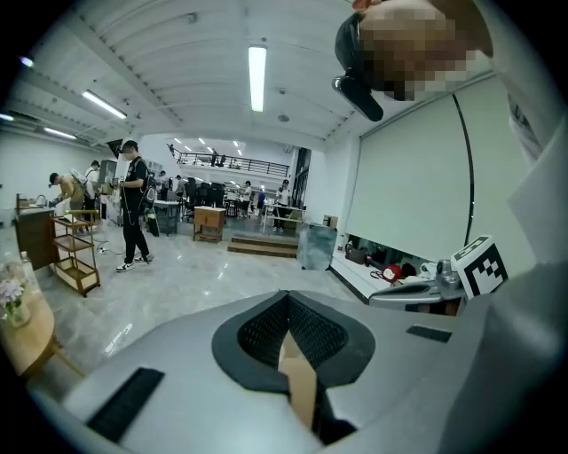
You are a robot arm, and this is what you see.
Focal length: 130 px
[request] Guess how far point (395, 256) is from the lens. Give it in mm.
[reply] About 1347 millimetres.
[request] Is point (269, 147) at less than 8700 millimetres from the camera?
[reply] yes
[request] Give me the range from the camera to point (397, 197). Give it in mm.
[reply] It's roughly 1331 millimetres from the lens.
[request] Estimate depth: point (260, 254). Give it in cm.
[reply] About 256.0 centimetres.
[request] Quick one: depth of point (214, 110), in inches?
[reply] Looks like 80.8 inches.
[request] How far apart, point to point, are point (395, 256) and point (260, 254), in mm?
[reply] Best guess: 2199 millimetres.
